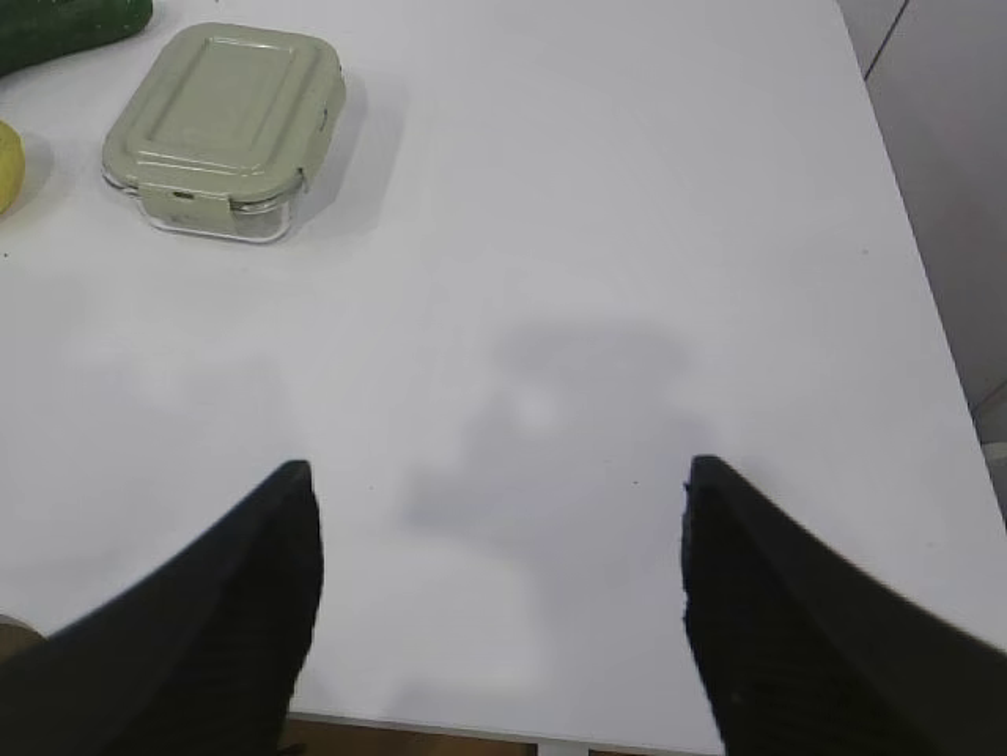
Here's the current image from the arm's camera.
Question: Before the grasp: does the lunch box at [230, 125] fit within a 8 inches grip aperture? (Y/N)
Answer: Y

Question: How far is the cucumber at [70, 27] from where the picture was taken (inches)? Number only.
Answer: 19.9

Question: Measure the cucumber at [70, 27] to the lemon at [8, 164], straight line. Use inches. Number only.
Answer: 5.6

